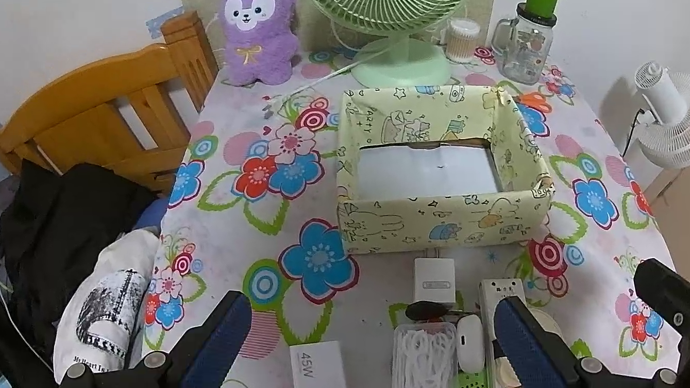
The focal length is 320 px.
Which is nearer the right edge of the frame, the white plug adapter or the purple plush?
the white plug adapter
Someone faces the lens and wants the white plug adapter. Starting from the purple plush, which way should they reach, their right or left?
left
